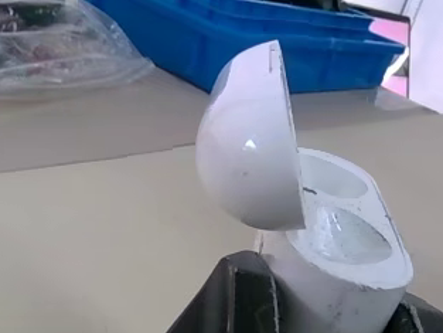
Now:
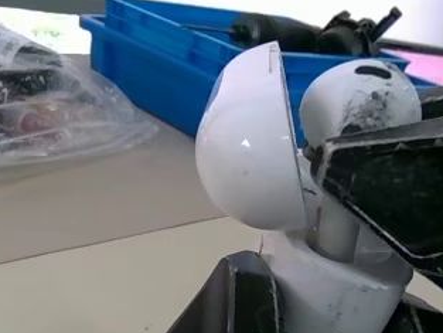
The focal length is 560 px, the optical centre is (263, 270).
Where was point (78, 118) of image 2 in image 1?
[87, 49]
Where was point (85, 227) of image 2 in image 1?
[105, 144]
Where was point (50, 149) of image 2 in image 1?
[64, 76]
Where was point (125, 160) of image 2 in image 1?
[125, 93]
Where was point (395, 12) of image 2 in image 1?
out of view
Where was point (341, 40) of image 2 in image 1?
out of view
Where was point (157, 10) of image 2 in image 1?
out of view
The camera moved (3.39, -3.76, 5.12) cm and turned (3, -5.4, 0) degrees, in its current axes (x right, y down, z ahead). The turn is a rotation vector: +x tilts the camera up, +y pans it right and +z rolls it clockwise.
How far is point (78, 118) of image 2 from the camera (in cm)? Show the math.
Same point in image 1: (87, 49)
Lens distortion: small
With the camera's turn undone = (87, 49) rotated by (-3, 5.4, 0) degrees = (146, 87)
Parallax in x = 146 - 78 = 68 px
Pixels from centre = 146 - 263 = -117 px
Depth = (focal length × move right - pixels from centre × move ahead) / parallax = (560 × 3.39 - (-117) × 5.12) / 68 = (1898.4 - (-599.04)) / 68 = 2497.44 / 68 = 36.7 cm
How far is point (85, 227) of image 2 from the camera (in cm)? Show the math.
Same point in image 1: (105, 144)
Lens distortion: small
With the camera's turn undone = (105, 144) rotated by (-3, 5.4, 0) degrees = (162, 177)
Parallax in x = 162 - 85 = 77 px
Pixels from centre = 162 - 263 = -101 px
Depth = (focal length × move right - pixels from centre × move ahead) / parallax = (560 × 3.39 - (-101) × 5.12) / 77 = (1898.4 - (-517.12)) / 77 = 2415.52 / 77 = 31.4 cm
